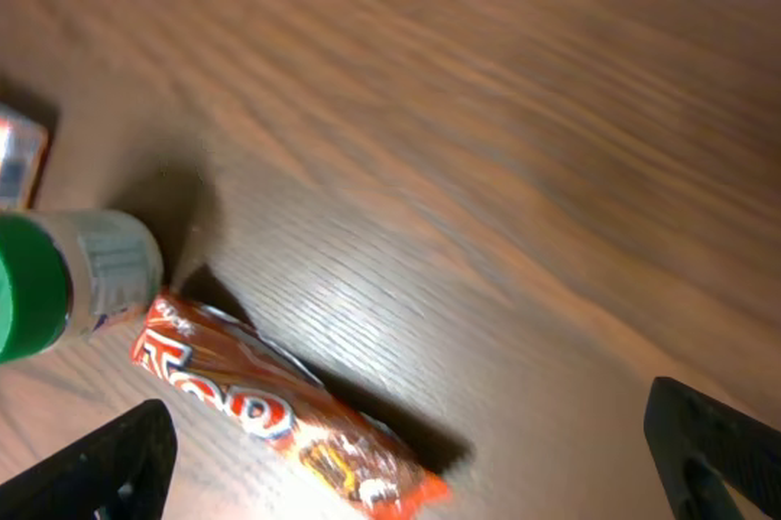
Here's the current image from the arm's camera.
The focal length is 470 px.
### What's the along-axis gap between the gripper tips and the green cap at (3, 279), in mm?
91 mm

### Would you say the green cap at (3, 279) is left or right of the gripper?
Left

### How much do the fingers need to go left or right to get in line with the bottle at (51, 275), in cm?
Left: 15 cm

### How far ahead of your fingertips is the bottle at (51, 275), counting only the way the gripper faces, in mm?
104 mm

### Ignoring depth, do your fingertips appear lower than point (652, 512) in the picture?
No

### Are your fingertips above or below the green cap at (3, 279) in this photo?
Below

